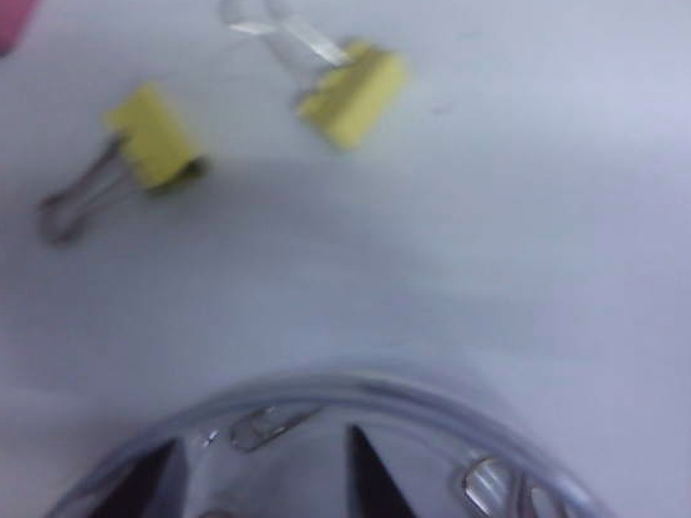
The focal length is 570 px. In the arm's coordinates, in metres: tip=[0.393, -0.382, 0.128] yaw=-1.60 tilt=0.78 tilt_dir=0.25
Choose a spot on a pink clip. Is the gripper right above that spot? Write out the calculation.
Pink clip: at (4, 4)
Going straight down, the gripper lands at: (327, 419)
Error right in the picture ≈ -0.092 m
Error up in the picture ≈ 0.109 m
Picture right, in the arm's axes = (cos(yaw), sin(yaw)) = (cos(-1.60), sin(-1.60)) = (-0.029, -1.000)
Picture up, in the arm's axes = (-sin(yaw), cos(yaw)) = (1.000, -0.029)
Move = error right × picture right + error up × picture up = -0.092 × (-0.029, -1.000) + 0.109 × (1.000, -0.029) = (0.112, 0.089) m
Goal = tip + move = (0.393, -0.382) + (0.112, 0.089) = (0.505, -0.293) m
Length of the move = √(0.112² + 0.089²) = 0.143 m
Lined up (within 0.02 m)? 0.143 ≥ 0.02, so no
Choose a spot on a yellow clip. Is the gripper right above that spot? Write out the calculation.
Yellow clip: at (353, 94)
Going straight down, the gripper lands at: (327, 419)
Error right in the picture ≈ 0.008 m
Error up in the picture ≈ 0.076 m
Picture right, in the arm's axes = (cos(yaw), sin(yaw)) = (cos(-1.60), sin(-1.60)) = (-0.029, -1.000)
Picture up, in the arm's axes = (-sin(yaw), cos(yaw)) = (1.000, -0.029)
Move = error right × picture right + error up × picture up = 0.008 × (-0.029, -1.000) + 0.076 × (1.000, -0.029) = (0.076, -0.010) m
Goal = tip + move = (0.393, -0.382) + (0.076, -0.010) = (0.469, -0.392) m
Length of the move = √(0.076² + (-0.010)²) = 0.077 m
Lined up (within 0.02 m)? 0.077 ≥ 0.02, so no
